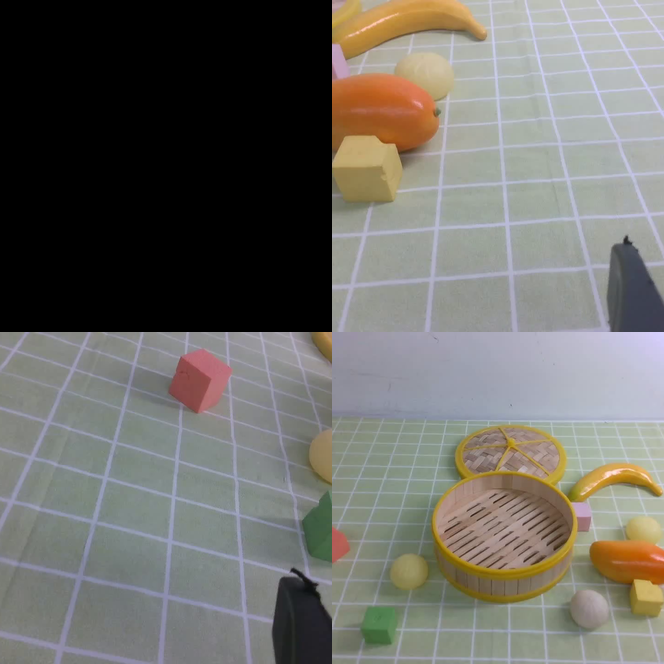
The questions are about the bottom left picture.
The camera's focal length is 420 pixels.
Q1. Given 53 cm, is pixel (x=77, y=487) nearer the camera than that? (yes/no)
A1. Yes

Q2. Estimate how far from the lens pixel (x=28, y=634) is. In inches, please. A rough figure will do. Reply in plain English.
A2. In this image, the depth of pixel (x=28, y=634) is roughly 7 in.

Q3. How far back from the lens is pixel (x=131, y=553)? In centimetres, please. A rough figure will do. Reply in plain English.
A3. The estimated depth of pixel (x=131, y=553) from the camera is 24 cm.

